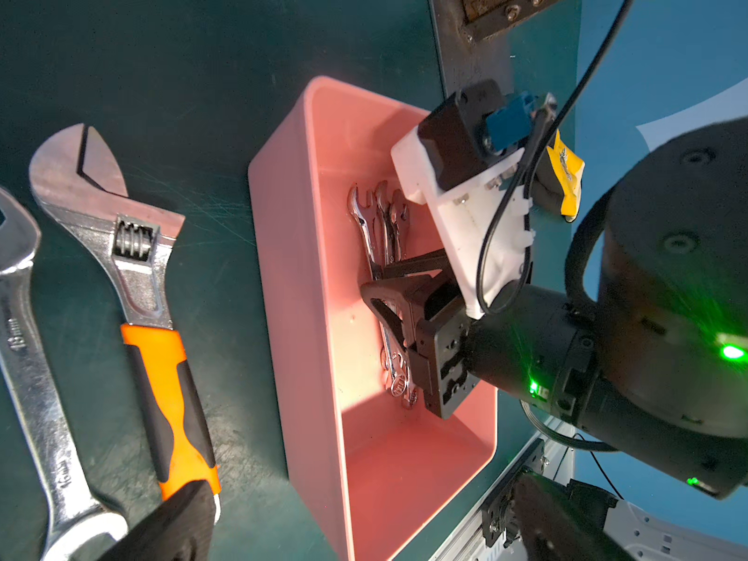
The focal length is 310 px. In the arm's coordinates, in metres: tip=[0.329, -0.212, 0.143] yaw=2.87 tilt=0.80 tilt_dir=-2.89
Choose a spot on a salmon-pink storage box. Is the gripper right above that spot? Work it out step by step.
Salmon-pink storage box: pixel (383, 462)
Where the gripper would land: (227, 364)
Offset right in the picture ≈ 0.107 m
Offset up in the picture ≈ -0.093 m
Picture right, in the arm's axes = (cos(yaw), sin(yaw)) = (cos(2.87), sin(2.87)) = (-0.963, 0.268)
Picture up, in the arm's axes = (-sin(yaw), cos(yaw)) = (-0.268, -0.963)
Move = offset right × picture right + offset up × picture up = 0.107 × (-0.963, 0.268) + (-0.093) × (-0.268, -0.963) = (-0.078, 0.118) m
Goal = tip + move = (0.329, -0.212) + (-0.078, 0.118) = (0.251, -0.094) m
Distance to move = √((-0.078)² + 0.118²) = 0.141 m
Lined up (within 0.02 m)? 0.141 ≥ 0.02, so no
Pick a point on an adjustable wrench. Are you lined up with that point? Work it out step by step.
Adjustable wrench: pixel (127, 230)
Where the gripper would land: (227, 364)
Offset right in the picture ≈ -0.045 m
Offset up in the picture ≈ 0.072 m
Picture right, in the arm's axes = (cos(yaw), sin(yaw)) = (cos(2.87), sin(2.87)) = (-0.963, 0.268)
Picture up, in the arm's axes = (-sin(yaw), cos(yaw)) = (-0.268, -0.963)
Move = offset right × picture right + offset up × picture up = -0.045 × (-0.963, 0.268) + 0.072 × (-0.268, -0.963) = (0.024, -0.081) m
Goal = tip + move = (0.329, -0.212) + (0.024, -0.081) = (0.353, -0.293) m
Distance to move = √(0.024² + (-0.081)²) = 0.084 m
Lined up (within 0.02 m)? 0.084 ≥ 0.02, so no
